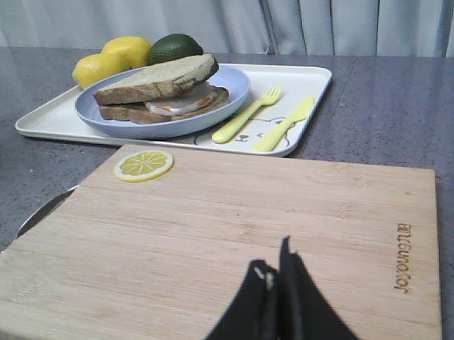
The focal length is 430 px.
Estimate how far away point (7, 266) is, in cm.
33.1
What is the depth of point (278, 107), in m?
0.57
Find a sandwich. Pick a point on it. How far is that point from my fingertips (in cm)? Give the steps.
Where the fingertips would meet: pixel (279, 290), depth ≈ 11.7 cm
Sandwich: pixel (171, 91), depth ≈ 48.7 cm
Ahead = object depth - fingertip depth = 48.7 - 11.7 = 37.0 cm
Right of the fingertips ≈ -11.3 cm
Down from the fingertips ≈ -12.5 cm
Total distance = √(ahead² + right² + down²) = √(37.0² + (-11.3)² + (-12.5)²) = 40.7 cm
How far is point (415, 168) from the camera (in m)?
0.40
